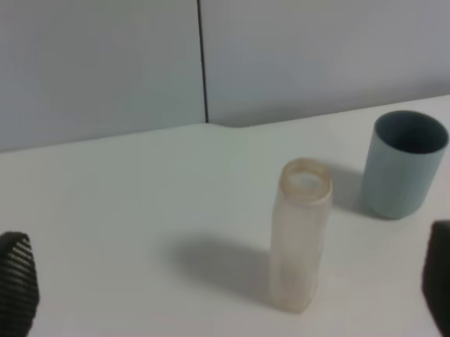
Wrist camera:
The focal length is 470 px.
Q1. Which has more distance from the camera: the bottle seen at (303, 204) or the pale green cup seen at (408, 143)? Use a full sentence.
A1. Of the pair the pale green cup seen at (408, 143) and the bottle seen at (303, 204), the one farther out is the pale green cup.

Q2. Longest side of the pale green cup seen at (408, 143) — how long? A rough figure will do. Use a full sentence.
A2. A ruler laid along the pale green cup seen at (408, 143) would read about 4 inches.

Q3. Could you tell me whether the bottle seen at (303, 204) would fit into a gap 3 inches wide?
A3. yes

